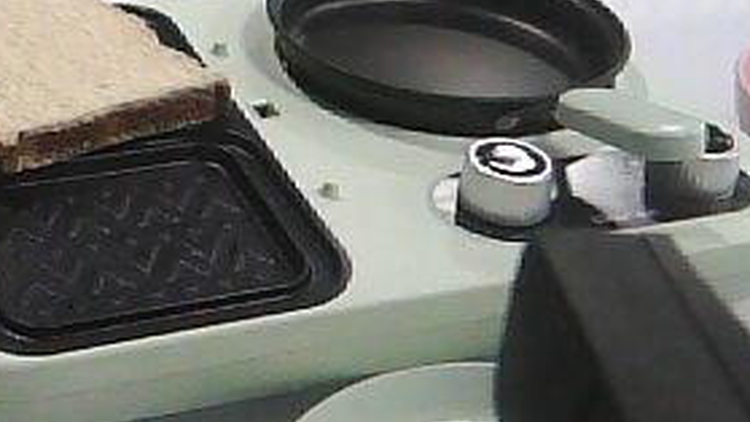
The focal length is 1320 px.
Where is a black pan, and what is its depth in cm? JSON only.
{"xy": [428, 38], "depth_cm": 64.4}
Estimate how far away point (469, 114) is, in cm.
54.1
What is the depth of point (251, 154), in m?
0.52
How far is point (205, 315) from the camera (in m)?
0.43
